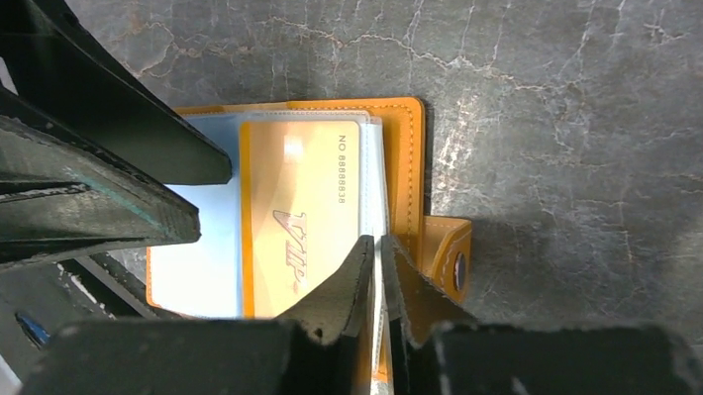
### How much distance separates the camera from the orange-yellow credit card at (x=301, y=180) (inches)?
6.5

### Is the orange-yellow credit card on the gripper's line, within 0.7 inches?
nope

